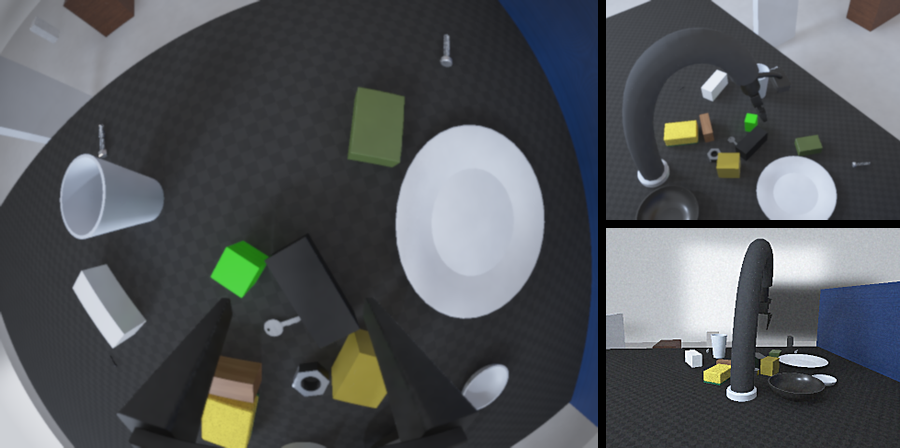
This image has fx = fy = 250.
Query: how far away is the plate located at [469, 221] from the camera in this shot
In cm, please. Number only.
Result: 25.0
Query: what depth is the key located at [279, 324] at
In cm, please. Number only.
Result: 27.5
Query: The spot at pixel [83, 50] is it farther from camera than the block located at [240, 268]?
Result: Yes.
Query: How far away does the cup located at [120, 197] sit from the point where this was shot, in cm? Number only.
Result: 19.4
